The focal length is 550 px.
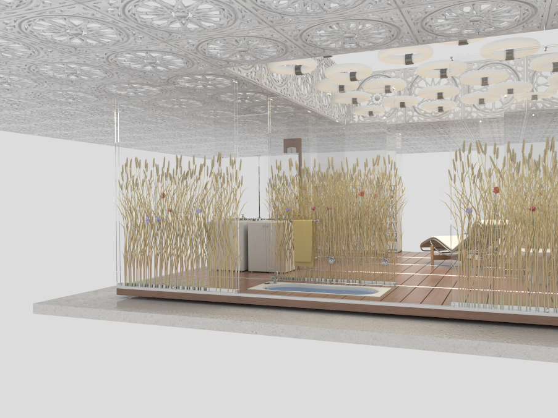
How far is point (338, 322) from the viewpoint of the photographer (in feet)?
19.0

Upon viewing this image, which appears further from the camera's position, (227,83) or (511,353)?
(227,83)

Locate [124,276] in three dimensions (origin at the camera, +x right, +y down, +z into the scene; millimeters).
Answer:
(-2070, 905, 7319)

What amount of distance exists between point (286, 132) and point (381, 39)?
91.1 inches

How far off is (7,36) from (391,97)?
4527 millimetres

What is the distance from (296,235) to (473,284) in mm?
2681

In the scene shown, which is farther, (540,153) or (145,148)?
(145,148)

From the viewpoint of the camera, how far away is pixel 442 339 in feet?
16.7

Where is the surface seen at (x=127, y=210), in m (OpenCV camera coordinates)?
(-2.02, 0.02, 7.28)

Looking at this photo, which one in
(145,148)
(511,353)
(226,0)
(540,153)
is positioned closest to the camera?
(226,0)

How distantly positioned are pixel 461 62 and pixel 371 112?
1.77 metres

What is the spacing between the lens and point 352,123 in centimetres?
737

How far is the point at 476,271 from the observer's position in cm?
562

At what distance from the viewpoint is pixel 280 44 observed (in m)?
5.84

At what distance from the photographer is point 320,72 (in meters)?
10.5

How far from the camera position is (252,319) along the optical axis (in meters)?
5.98

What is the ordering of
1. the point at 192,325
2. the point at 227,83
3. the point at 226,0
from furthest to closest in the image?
the point at 227,83 → the point at 192,325 → the point at 226,0

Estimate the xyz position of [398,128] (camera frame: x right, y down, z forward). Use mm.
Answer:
(2780, -1861, 12756)

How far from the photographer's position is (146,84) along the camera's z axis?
7731 mm

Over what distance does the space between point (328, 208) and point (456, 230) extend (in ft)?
7.15

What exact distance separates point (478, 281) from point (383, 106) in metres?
2.71

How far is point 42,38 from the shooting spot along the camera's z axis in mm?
5565
